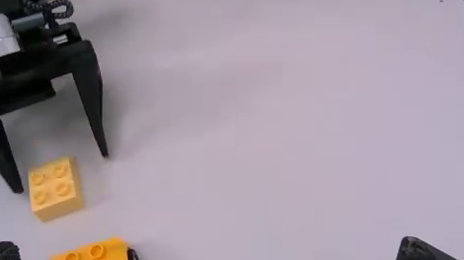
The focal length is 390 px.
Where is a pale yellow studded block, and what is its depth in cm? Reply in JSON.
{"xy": [52, 181], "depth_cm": 28.0}
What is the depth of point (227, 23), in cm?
40.1
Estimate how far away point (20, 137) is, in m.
0.33
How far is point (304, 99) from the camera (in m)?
0.33
